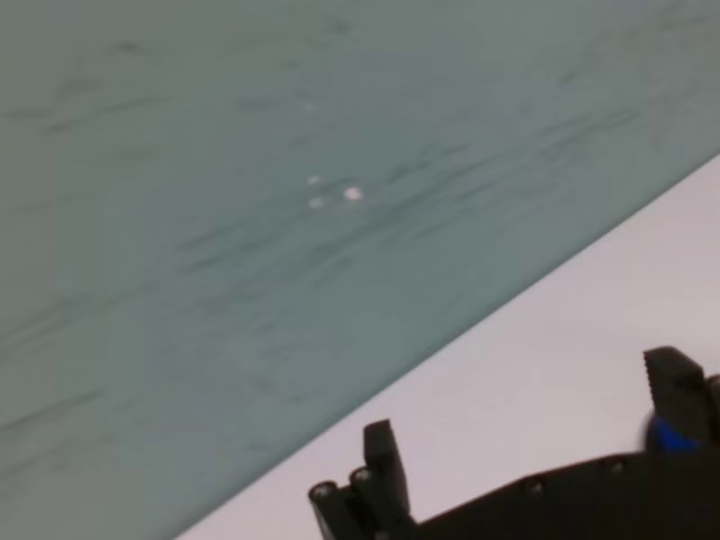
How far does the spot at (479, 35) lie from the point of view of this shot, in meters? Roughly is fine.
0.46
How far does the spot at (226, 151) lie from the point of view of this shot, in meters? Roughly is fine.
0.37
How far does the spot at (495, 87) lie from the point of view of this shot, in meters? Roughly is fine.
0.47
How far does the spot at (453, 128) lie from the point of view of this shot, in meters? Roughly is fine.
0.46
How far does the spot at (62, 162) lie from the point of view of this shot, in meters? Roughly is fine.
0.33
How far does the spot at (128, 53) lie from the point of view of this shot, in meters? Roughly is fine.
0.34
